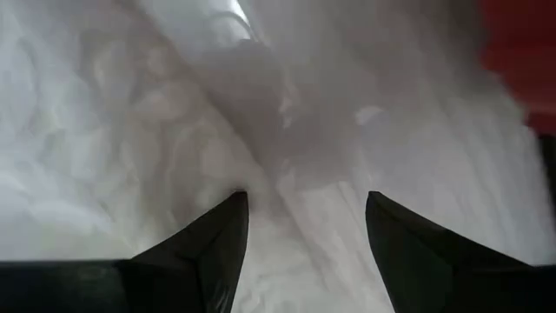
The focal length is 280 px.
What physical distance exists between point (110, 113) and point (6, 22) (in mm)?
42

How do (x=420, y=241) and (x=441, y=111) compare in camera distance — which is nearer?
(x=420, y=241)

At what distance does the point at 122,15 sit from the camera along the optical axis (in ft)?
0.323

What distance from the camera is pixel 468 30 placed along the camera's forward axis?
118 mm

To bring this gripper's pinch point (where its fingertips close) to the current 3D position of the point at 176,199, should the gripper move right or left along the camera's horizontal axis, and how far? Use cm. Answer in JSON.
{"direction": "left", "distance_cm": 5.4}

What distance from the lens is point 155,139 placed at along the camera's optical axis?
0.111 metres

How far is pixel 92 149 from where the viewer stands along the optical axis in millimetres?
108

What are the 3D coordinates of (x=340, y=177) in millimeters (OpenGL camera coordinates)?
(27, -9, -125)

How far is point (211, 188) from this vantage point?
11.9cm

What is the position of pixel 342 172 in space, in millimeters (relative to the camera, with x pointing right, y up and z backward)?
(28, -7, -124)

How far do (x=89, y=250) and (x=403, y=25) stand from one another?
0.525ft

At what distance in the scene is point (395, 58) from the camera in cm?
11.6

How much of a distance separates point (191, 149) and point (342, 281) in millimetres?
96

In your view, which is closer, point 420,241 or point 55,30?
point 420,241

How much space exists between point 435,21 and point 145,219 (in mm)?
146

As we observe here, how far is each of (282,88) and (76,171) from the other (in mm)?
88

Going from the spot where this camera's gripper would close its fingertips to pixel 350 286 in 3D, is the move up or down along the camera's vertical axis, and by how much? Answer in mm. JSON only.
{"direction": "down", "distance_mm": 46}

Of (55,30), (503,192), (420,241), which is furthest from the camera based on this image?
(503,192)

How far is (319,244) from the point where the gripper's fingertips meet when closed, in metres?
0.033

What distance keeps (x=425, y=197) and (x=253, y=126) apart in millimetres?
88

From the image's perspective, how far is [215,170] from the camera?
117 millimetres

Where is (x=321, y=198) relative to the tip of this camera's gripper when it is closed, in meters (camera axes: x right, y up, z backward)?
(0.008, 0.000, -0.017)

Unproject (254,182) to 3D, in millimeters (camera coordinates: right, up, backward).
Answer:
(-11, -10, -121)

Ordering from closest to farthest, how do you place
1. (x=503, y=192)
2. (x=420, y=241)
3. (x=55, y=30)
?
(x=420, y=241) < (x=55, y=30) < (x=503, y=192)

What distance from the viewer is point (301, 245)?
0.131m

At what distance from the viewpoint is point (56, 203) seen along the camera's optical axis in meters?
0.111
